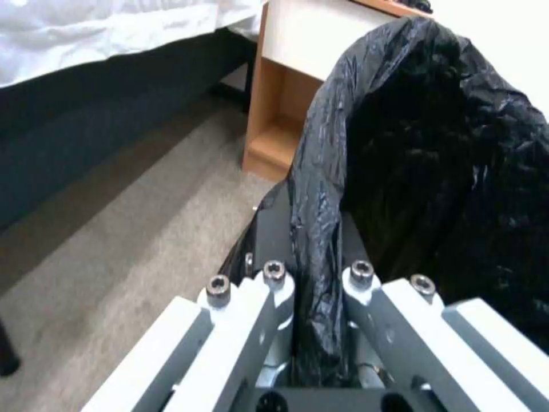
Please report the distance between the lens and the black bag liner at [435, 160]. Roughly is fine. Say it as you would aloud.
Eight inches

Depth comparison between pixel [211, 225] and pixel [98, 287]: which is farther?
Pixel [211, 225]

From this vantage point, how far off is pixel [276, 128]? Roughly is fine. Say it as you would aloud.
Thirty-nine inches

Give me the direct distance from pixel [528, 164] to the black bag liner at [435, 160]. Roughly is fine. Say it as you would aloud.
Two inches

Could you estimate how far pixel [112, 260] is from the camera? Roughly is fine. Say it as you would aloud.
Twenty-three inches

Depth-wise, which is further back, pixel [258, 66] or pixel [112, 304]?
Pixel [258, 66]

